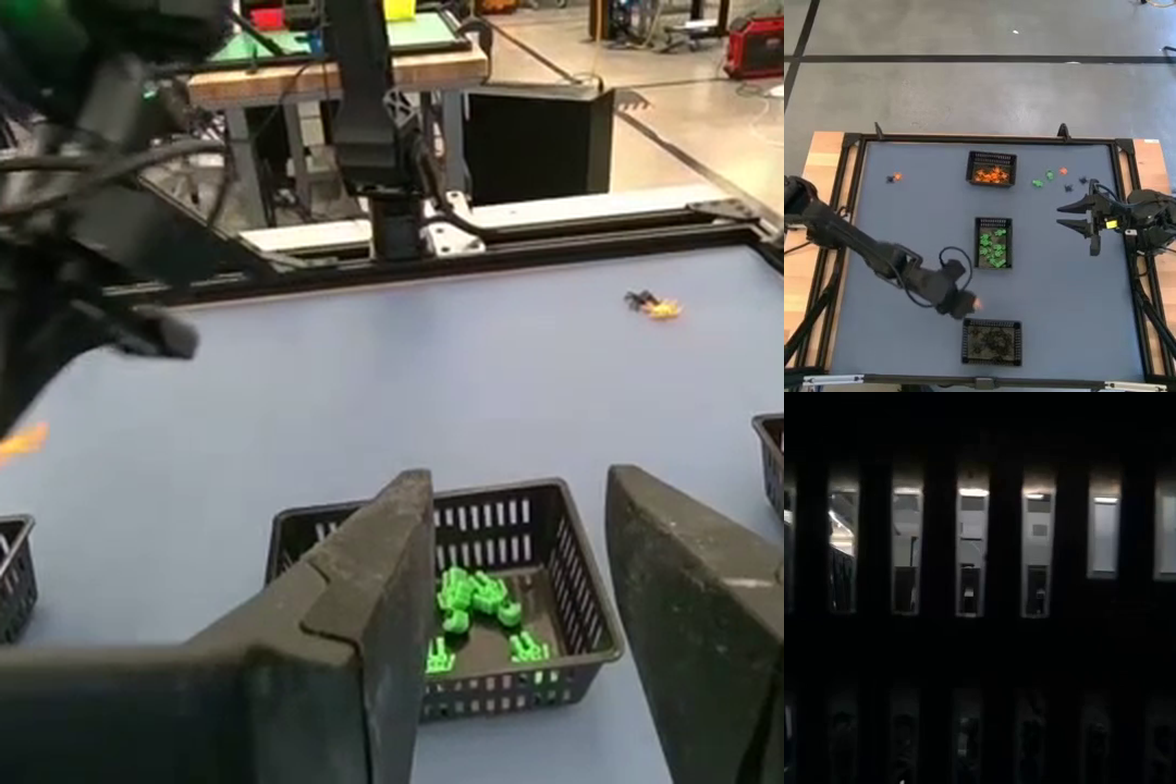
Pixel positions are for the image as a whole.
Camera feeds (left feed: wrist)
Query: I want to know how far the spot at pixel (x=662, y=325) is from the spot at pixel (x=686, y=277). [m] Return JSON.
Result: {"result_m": 0.100}
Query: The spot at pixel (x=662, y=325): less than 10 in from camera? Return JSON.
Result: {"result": false}
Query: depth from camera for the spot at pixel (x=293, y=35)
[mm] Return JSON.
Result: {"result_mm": 2065}
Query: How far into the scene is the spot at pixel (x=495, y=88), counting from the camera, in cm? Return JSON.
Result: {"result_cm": 252.5}
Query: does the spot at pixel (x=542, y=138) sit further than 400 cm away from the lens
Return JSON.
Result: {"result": false}
